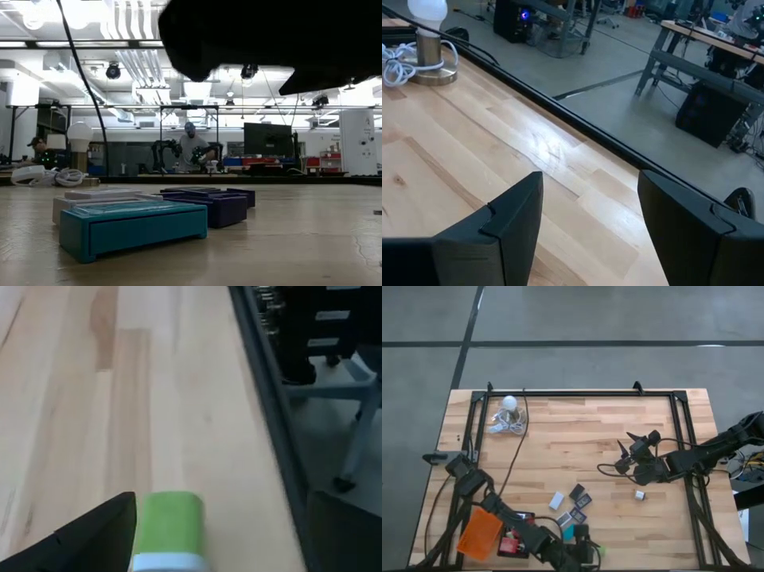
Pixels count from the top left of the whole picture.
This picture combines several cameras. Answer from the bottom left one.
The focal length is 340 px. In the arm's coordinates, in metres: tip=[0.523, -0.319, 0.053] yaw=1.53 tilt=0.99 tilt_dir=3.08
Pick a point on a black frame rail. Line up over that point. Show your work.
Black frame rail: at (267, 410)
Going straight down, the gripper lands at: (211, 563)
Offset right in the picture: about 0.039 m
Offset up in the picture: about 0.096 m
Picture right, in the arm's axes = (cos(yaw), sin(yaw)) = (cos(1.53), sin(1.53)) = (0.041, 0.999)
Picture up, in the arm's axes = (-sin(yaw), cos(yaw)) = (-0.999, 0.041)
Move = offset right * picture right + offset up * picture up = 0.039 * (0.041, 0.999) + 0.096 * (-0.999, 0.041) = (-0.094, 0.043) m
New position = tip + move = (0.523, -0.319) + (-0.094, 0.043) = (0.429, -0.276) m
Distance to move = sqrt((-0.094)^2 + 0.043^2) = 0.103 m
Already lined up (within 0.02 m)? 0.103 >= 0.02, so no
